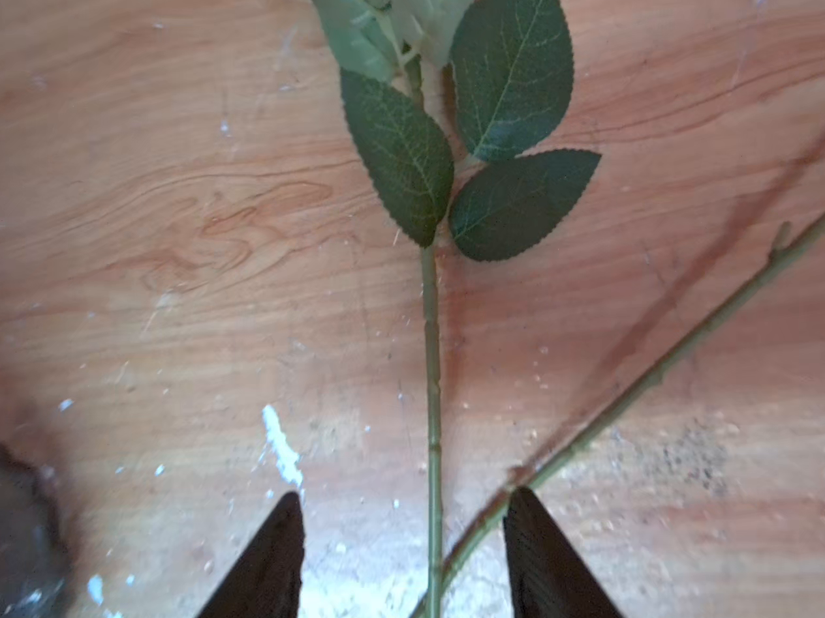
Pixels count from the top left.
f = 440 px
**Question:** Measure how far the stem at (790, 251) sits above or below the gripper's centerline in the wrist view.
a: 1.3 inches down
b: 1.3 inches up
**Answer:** b: 1.3 inches up

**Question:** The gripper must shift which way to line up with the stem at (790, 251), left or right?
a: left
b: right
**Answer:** b: right

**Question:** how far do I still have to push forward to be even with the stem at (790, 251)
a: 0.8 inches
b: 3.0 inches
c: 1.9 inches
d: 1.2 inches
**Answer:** c: 1.9 inches

